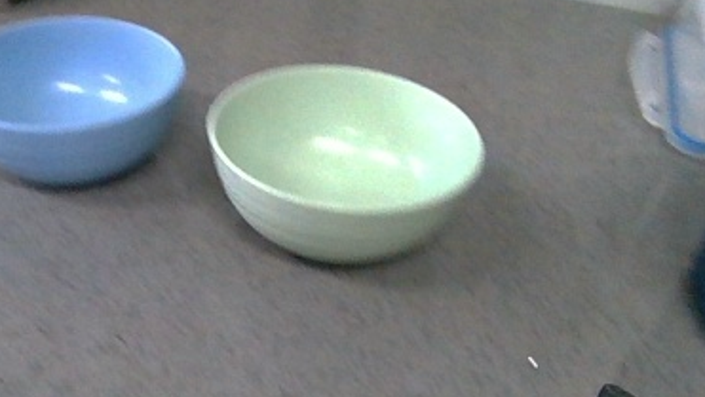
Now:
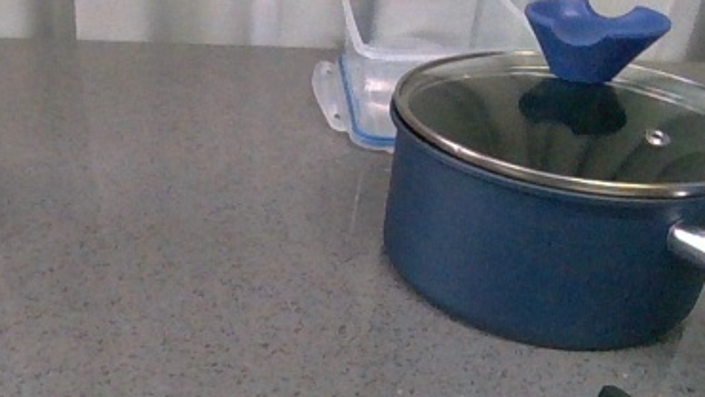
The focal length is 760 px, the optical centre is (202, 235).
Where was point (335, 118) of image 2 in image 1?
[651, 109]
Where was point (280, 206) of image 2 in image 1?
[569, 203]
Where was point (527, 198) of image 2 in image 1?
out of view
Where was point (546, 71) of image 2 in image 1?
out of view
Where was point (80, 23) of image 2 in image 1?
out of view
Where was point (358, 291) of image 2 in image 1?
[647, 328]
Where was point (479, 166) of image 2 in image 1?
out of view
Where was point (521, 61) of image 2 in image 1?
out of view
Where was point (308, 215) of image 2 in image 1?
[601, 222]
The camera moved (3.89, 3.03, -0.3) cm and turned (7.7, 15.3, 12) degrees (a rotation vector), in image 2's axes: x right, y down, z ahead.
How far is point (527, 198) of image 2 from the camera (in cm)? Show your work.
Match in image 1: out of view, so can't triangulate
Depth ≈ 32.0 cm
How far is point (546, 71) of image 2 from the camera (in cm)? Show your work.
Match in image 1: out of view, so can't triangulate
Depth ≈ 41.1 cm
